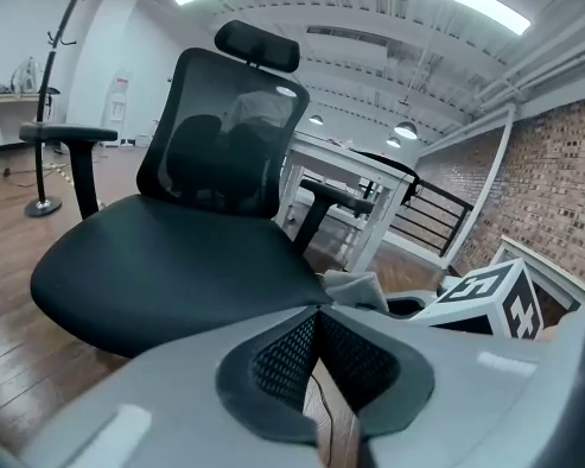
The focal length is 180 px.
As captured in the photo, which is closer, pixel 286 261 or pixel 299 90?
pixel 286 261

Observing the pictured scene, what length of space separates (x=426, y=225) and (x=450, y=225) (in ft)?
1.186

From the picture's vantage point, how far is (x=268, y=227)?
553mm

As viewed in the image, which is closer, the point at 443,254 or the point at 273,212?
the point at 273,212

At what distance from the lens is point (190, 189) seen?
21.38 inches

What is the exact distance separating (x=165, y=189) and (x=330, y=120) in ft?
19.265

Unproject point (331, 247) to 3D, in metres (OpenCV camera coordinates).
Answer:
(0.360, 0.129, 1.628)

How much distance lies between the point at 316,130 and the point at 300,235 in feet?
19.358

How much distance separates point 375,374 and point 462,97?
4506 mm

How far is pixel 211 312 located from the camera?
0.226 metres

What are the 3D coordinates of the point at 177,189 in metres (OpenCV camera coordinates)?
(-0.376, -0.138, 0.527)

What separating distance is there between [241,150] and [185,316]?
528 mm

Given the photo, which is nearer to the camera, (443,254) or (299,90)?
(299,90)

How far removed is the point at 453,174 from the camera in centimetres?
269.3

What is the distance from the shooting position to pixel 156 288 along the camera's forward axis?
22.3 cm

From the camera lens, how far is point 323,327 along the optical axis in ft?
0.331

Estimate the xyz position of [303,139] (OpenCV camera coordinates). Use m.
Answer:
(0.039, -0.393, 0.686)

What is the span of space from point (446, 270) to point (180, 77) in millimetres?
3200

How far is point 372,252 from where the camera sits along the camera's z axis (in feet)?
2.314

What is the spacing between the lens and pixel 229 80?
1.665ft

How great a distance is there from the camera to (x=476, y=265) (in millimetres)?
1506

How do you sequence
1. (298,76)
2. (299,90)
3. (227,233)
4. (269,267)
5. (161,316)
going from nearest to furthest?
1. (161,316)
2. (269,267)
3. (227,233)
4. (299,90)
5. (298,76)

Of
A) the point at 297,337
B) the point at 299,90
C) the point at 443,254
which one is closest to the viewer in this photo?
the point at 297,337
